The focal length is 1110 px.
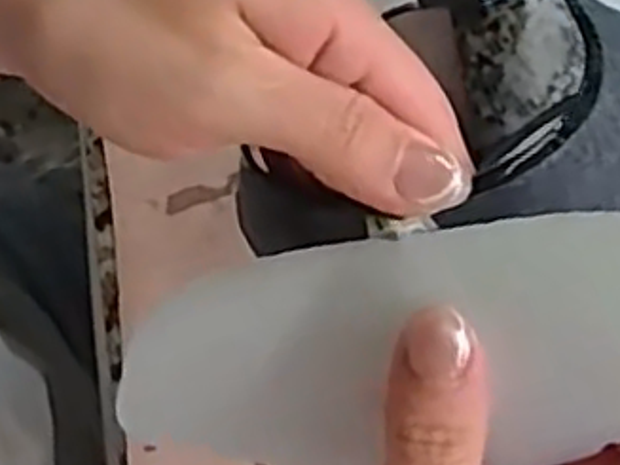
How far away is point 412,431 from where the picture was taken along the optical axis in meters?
0.249

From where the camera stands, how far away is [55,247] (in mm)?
558

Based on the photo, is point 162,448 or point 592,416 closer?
point 592,416

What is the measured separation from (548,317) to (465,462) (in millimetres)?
36

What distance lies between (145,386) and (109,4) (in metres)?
0.104

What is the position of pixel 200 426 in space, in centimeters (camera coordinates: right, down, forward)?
(-2.8, 4.8, 28.8)

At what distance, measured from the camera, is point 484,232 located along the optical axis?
0.826 ft

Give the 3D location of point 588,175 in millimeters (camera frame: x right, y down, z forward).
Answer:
(66, -14, 268)

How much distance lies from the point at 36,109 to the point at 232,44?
3.286 feet

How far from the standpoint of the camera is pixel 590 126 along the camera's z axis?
266 millimetres

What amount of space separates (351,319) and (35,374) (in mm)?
218

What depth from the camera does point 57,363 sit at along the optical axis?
50.1 cm

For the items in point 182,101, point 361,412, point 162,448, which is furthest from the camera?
point 162,448

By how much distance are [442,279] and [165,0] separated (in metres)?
0.089

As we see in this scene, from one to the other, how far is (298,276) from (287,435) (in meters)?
0.040

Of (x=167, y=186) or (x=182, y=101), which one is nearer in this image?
(x=182, y=101)

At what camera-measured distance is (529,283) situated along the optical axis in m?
0.251

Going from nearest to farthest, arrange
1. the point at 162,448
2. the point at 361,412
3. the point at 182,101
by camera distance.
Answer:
1. the point at 182,101
2. the point at 361,412
3. the point at 162,448

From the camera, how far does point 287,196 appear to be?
277 mm

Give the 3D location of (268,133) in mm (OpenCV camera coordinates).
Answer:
(-9, -21, 239)

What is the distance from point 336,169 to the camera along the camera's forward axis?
0.243 meters

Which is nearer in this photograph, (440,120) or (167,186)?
(440,120)

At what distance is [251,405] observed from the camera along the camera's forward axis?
28.2cm
